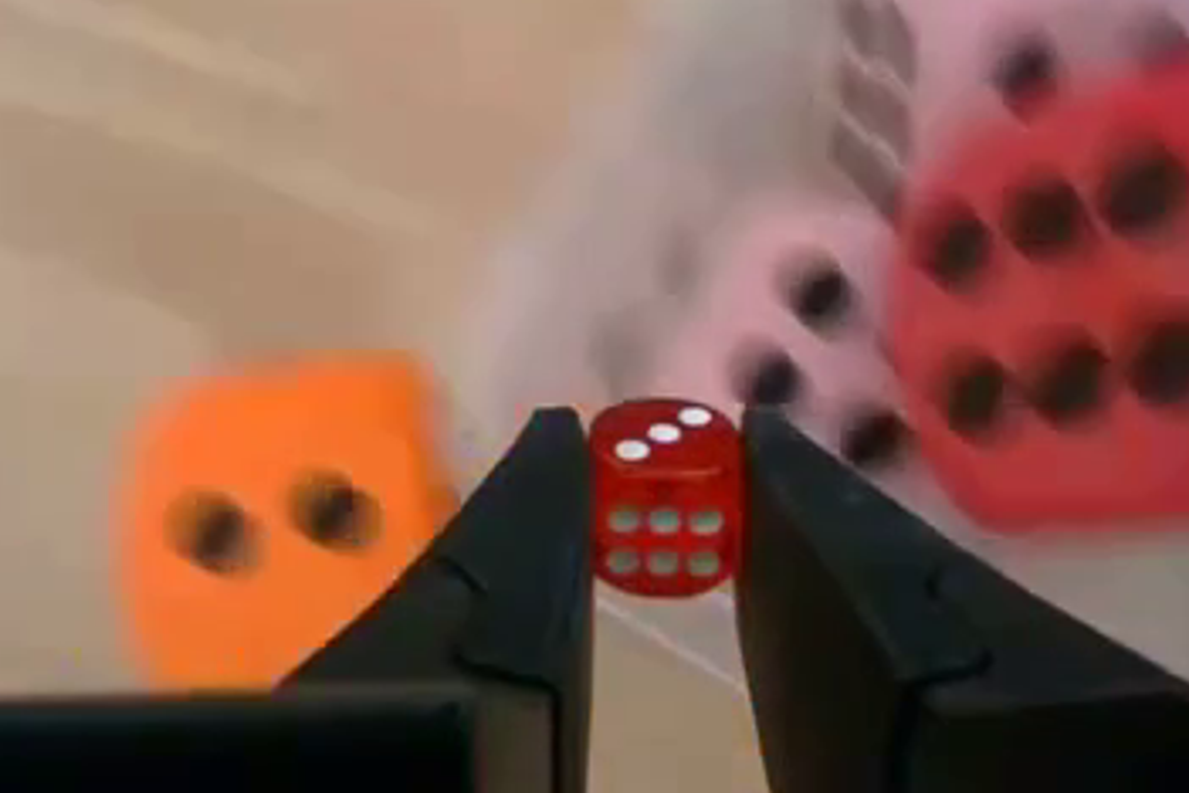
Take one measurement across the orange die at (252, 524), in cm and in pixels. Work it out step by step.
Physical size ~ 8.0 cm
Edge pixels: (118, 554), (449, 482)
Size in the image = sqrt((449 - 118)**2 + (554 - 482)**2) = 339 px
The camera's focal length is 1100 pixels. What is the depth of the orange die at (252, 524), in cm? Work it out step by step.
Depth = focal length * physical size / size in the image = 1100 * 8.0 / 339 = 26.0 cm
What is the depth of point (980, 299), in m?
0.211
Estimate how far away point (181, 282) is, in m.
0.361
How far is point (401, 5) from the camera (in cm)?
38.6
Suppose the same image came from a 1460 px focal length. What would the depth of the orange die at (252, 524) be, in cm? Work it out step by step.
Depth = focal length * physical size / size in the image = 1460 * 8.0 / 339 = 34.5 cm
